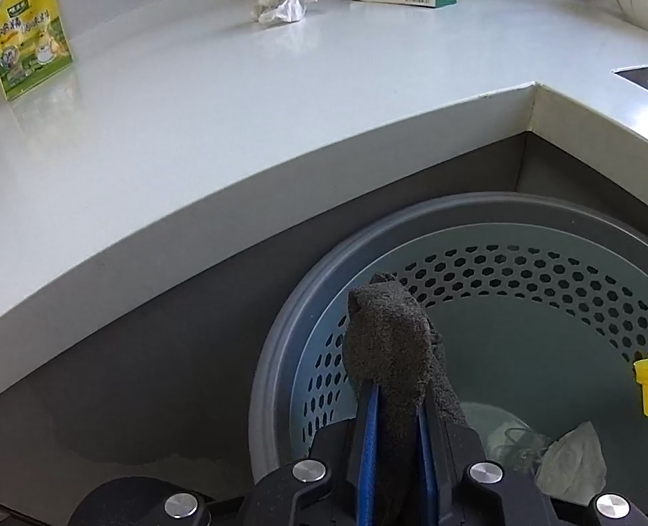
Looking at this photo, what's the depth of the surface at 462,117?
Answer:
roughly 8 inches
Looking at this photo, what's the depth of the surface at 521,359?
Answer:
roughly 13 inches
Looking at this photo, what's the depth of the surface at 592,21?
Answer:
roughly 15 inches
